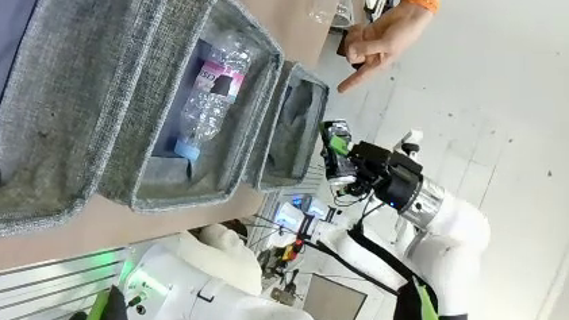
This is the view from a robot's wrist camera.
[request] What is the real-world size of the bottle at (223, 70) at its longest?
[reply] It's 16.2 centimeters long.
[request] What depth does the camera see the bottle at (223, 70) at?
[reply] The depth is 58.1 centimeters.
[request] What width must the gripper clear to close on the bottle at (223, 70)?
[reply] 5.0 centimeters or so.
